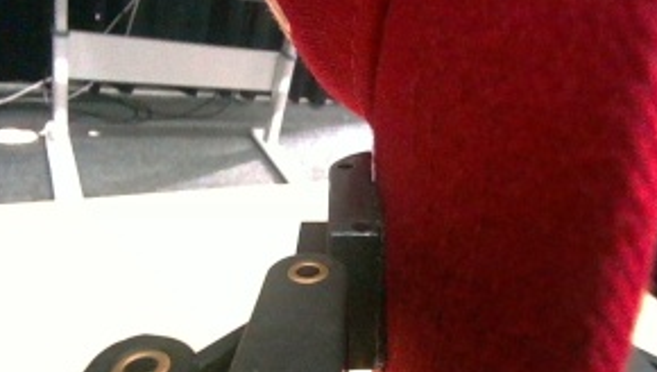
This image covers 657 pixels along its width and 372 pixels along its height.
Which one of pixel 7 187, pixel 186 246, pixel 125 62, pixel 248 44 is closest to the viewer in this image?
pixel 186 246

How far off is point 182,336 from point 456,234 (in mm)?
317

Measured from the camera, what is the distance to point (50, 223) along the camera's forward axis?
405 millimetres

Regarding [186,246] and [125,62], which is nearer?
[186,246]

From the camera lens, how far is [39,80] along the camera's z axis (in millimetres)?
1789

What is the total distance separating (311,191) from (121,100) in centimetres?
163.9

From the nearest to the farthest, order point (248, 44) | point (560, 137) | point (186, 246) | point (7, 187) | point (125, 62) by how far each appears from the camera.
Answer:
point (560, 137), point (186, 246), point (7, 187), point (125, 62), point (248, 44)

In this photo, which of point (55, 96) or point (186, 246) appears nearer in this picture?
point (186, 246)

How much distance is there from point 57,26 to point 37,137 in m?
0.42

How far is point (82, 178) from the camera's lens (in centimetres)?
145.2

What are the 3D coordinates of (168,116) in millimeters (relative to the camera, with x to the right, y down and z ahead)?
(-625, -272, 1949)

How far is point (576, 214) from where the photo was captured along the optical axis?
0.157 ft

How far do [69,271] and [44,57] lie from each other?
1.70 m

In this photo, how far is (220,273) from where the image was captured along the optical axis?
0.41 meters

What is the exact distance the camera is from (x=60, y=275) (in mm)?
360

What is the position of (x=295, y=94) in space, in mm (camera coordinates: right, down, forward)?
(-156, -446, 2390)

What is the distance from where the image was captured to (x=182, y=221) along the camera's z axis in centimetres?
45.2

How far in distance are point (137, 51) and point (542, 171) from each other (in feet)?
5.43

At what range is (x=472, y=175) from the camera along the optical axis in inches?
2.27

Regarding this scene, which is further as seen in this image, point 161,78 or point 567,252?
point 161,78

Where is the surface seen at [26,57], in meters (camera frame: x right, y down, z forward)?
(-1.054, -0.448, 1.736)

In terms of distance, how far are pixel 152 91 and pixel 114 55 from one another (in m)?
0.62

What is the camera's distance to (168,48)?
1.56 meters
